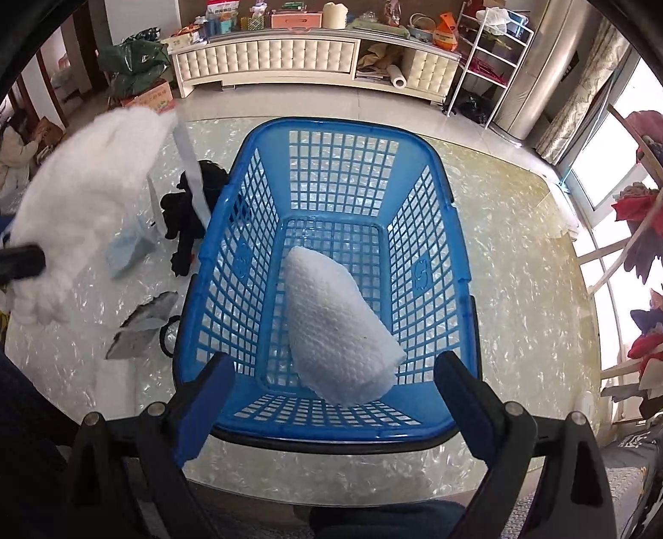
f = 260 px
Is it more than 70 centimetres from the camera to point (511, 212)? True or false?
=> False.
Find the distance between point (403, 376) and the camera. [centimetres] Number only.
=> 22
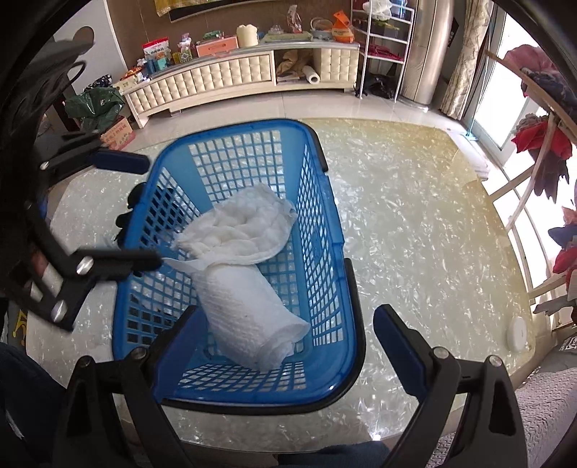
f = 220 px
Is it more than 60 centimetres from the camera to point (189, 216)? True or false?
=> False.
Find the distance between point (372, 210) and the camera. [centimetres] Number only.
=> 31
